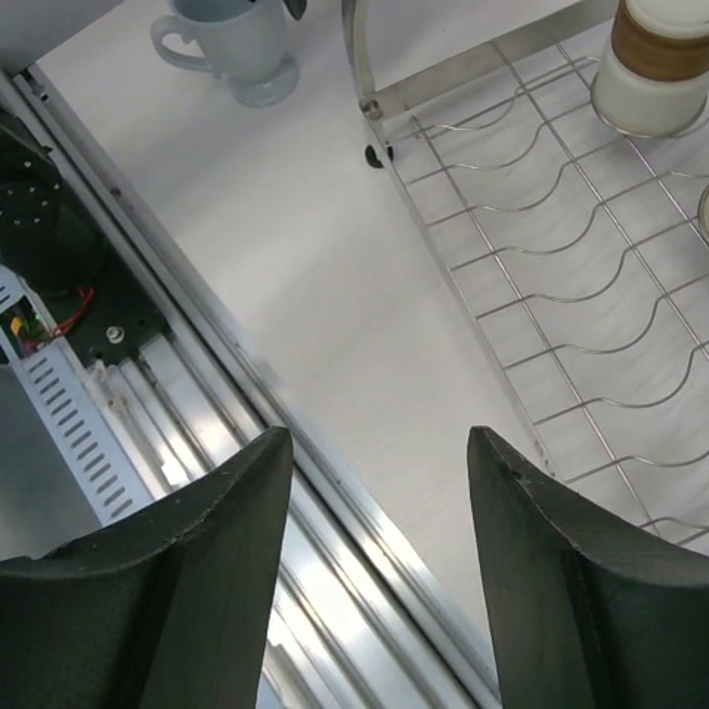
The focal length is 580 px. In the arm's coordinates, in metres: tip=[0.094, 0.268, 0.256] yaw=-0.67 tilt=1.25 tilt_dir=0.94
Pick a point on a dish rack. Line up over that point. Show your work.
Dish rack: at (686, 384)
Going straight down, the gripper lands at: (432, 528)
Offset right in the picture ≈ 0.171 m
Offset up in the picture ≈ 0.088 m
Picture right, in the arm's axes = (cos(yaw), sin(yaw)) = (cos(-0.67), sin(-0.67)) = (0.784, -0.621)
Picture up, in the arm's axes = (-sin(yaw), cos(yaw)) = (0.621, 0.784)
Move = offset right * picture right + offset up * picture up = 0.171 * (0.784, -0.621) + 0.088 * (0.621, 0.784) = (0.189, -0.037) m
Target = tip + move = (0.094, 0.268) + (0.189, -0.037) = (0.283, 0.231) m
Distance to move = sqrt(0.189^2 + (-0.037)^2) = 0.193 m
Lined up before moving (within 0.02 m)? 0.193 >= 0.02, so no
